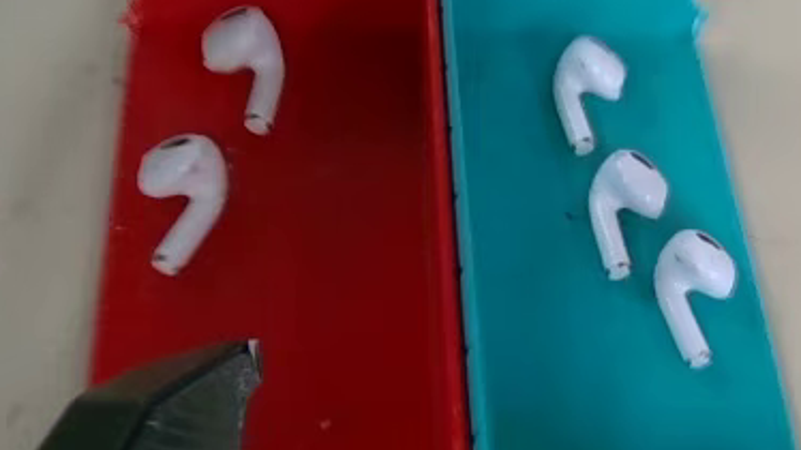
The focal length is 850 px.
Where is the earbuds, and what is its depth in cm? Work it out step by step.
Position in the image: (632, 198)
Opposite edges: (597, 250), (646, 161)
Size in pixels = √((646 − 597)² + (250 − 161)²) = 102 px
Physical size ≈ 2.7 cm
Depth = focal length × physical size / size in pixels = 850 × 2.7 / 102 = 22.5 cm
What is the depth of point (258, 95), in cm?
22.1
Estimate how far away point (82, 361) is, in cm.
19.3
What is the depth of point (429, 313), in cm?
20.2
